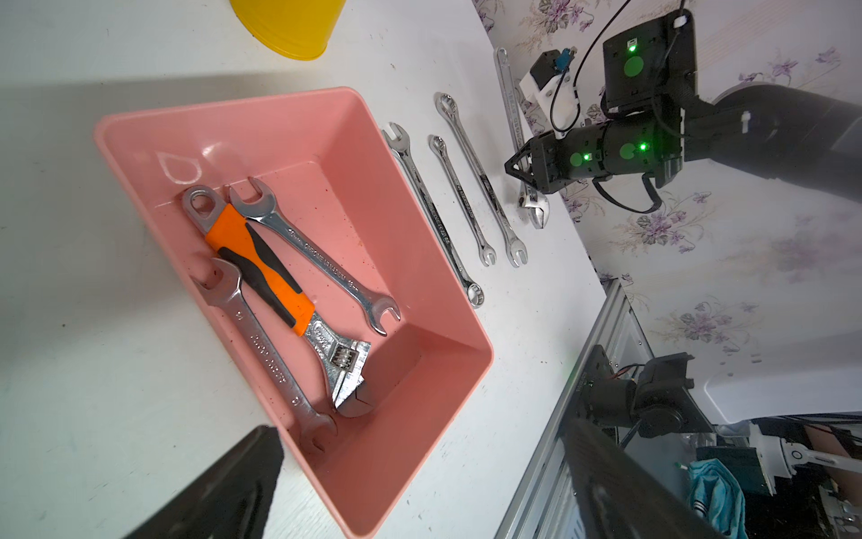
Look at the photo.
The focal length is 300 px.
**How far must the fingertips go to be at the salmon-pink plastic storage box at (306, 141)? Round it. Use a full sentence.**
The distance separating the salmon-pink plastic storage box from the fingertips is 24 cm.

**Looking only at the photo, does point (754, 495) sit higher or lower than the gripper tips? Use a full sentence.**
Point (754, 495) is lower in the photo.

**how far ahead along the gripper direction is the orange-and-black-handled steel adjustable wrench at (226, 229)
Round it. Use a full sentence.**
To be level with the orange-and-black-handled steel adjustable wrench at (226, 229), the gripper must still advance 14 cm.

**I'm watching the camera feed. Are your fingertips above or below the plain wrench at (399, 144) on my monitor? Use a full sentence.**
In the image, the fingertips are below the plain wrench at (399, 144).

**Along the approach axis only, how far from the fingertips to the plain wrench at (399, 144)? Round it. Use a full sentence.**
The fingertips would draw level with the plain wrench at (399, 144) after a forward move of 32 cm.

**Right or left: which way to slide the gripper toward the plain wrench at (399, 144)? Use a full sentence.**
Relative to the gripper, the plain wrench at (399, 144) is on the left.

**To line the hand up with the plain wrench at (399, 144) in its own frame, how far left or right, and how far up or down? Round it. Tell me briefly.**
Go 3 cm to the left and 5 cm up.

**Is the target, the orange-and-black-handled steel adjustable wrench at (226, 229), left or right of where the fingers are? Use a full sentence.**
Relative to my fingers, the orange-and-black-handled steel adjustable wrench at (226, 229) is on my left.

